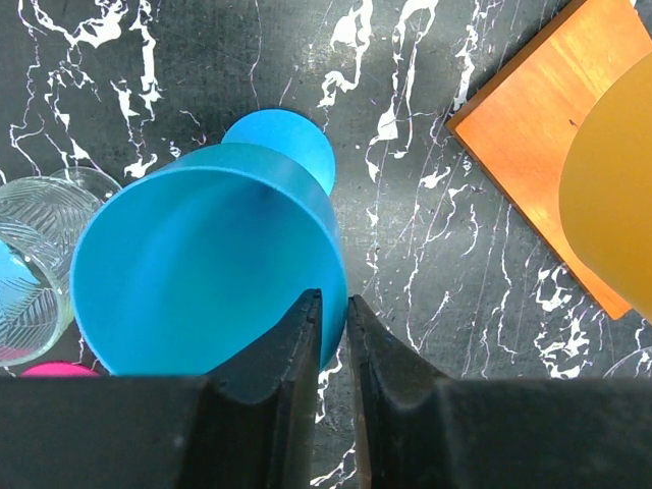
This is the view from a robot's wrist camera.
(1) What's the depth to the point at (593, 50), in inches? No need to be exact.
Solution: I'd estimate 10 inches.
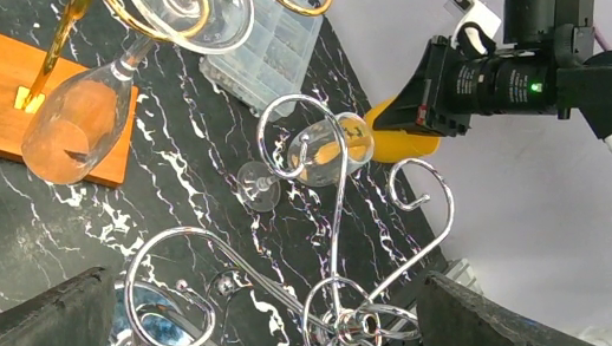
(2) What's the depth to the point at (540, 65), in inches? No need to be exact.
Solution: I'd estimate 19 inches.
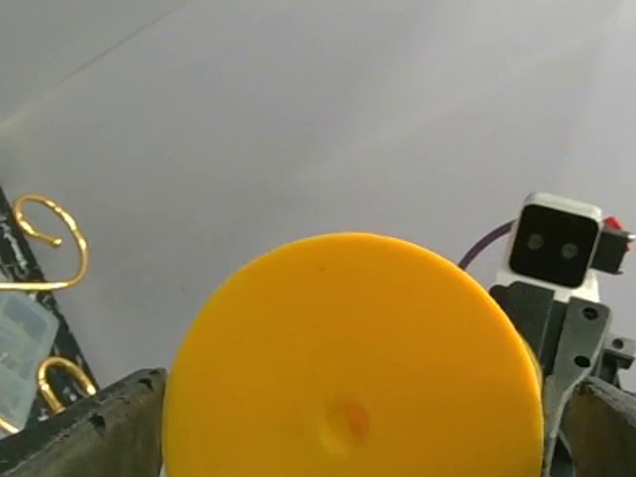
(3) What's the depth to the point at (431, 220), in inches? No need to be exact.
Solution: I'd estimate 31 inches.
